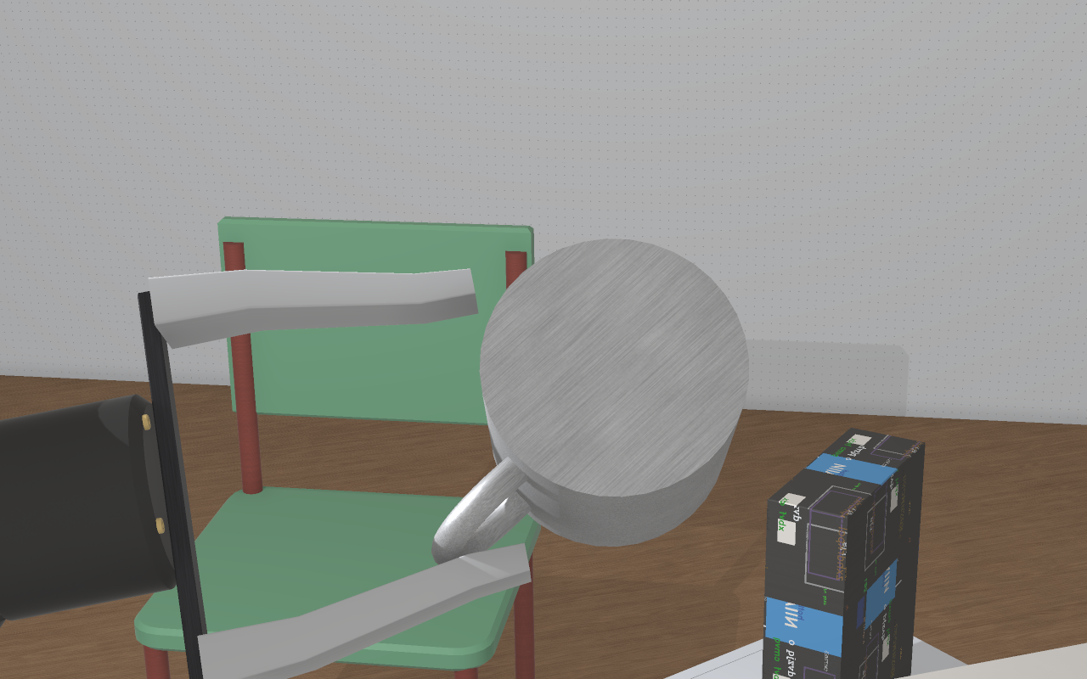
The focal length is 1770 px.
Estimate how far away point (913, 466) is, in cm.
142.0
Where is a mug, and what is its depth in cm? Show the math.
Pixel: (603, 398)
Opposite edges: (482, 388), (728, 449)
Apparent span = √((728 − 482)² + (449 − 388)²) = 253 px
True span ≈ 7.8 cm
Depth = focal length × true span ÷ apparent span = 1770 × 7.8 ÷ 253 = 54.6 cm
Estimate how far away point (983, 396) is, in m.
3.843
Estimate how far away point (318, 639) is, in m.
0.548
